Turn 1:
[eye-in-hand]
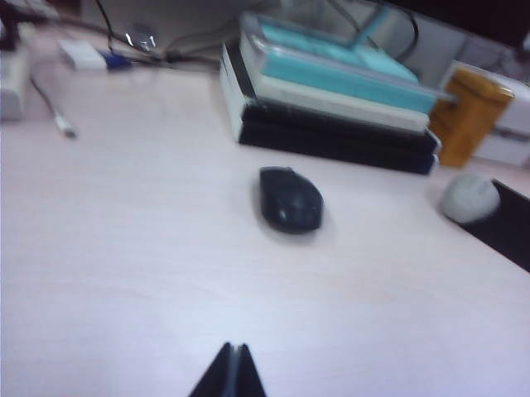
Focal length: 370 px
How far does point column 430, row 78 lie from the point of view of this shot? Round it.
About 77cm
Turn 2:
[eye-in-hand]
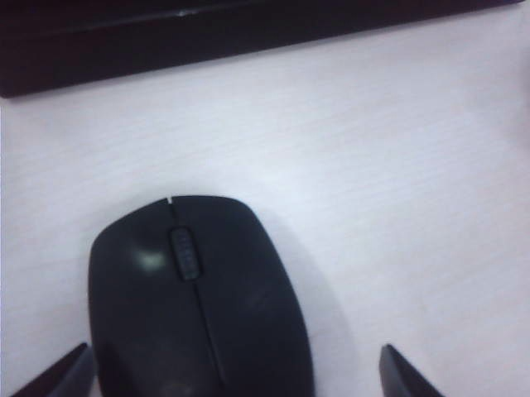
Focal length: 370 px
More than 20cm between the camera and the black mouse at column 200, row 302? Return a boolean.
False
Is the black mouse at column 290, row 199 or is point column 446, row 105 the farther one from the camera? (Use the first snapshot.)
Point column 446, row 105
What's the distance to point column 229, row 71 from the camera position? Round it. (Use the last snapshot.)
About 18cm
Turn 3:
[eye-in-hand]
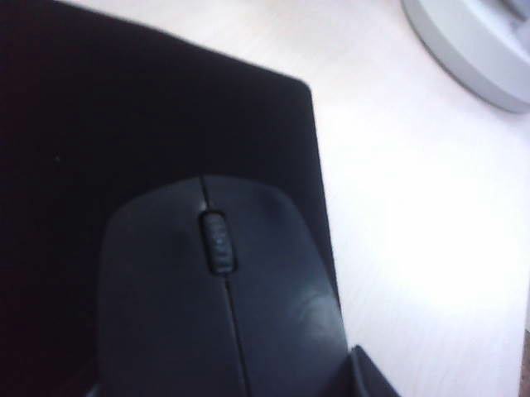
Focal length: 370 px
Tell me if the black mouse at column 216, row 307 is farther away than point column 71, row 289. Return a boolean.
False
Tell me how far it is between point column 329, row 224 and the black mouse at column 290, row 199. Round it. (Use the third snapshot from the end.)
About 7cm
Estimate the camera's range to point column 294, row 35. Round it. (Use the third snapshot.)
About 27cm
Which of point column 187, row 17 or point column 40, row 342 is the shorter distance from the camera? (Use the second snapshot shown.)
Point column 40, row 342
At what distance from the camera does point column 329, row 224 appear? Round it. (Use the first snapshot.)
About 38cm
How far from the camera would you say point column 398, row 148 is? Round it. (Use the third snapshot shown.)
About 27cm
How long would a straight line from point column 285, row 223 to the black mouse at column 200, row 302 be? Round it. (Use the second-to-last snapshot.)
About 6cm
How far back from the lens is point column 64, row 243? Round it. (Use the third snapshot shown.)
About 14cm
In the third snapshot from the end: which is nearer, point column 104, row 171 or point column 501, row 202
Point column 104, row 171
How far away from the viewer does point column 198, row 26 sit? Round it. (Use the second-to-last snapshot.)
About 16cm
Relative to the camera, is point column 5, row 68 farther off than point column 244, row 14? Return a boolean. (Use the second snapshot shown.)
False
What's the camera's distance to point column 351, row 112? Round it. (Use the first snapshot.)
About 50cm
